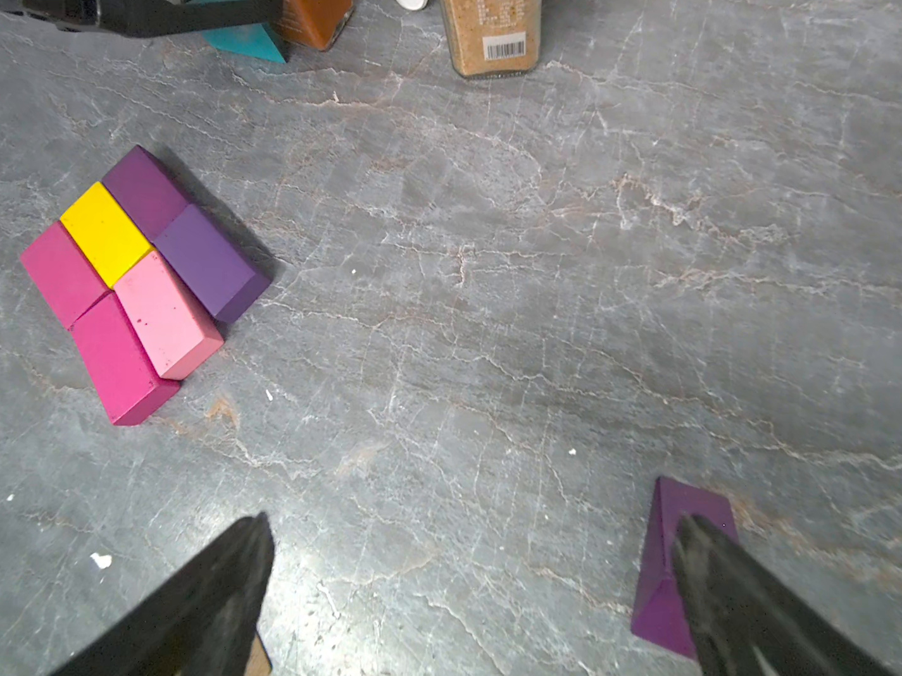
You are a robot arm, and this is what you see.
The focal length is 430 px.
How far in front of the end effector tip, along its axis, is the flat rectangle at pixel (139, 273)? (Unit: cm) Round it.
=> Estimated 14 cm.
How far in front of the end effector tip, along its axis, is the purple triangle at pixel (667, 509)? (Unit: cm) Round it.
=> Estimated 5 cm.
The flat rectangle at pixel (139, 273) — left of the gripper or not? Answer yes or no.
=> Yes
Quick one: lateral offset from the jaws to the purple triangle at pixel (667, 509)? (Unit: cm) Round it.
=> 8 cm to the right, roughly.
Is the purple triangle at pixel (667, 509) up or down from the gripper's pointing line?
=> It's down.
